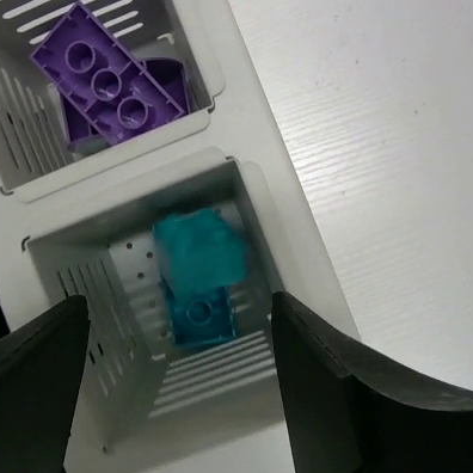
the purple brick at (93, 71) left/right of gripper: left
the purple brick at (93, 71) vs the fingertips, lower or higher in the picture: higher
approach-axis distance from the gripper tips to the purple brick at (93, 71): 102 mm
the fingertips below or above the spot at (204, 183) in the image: below
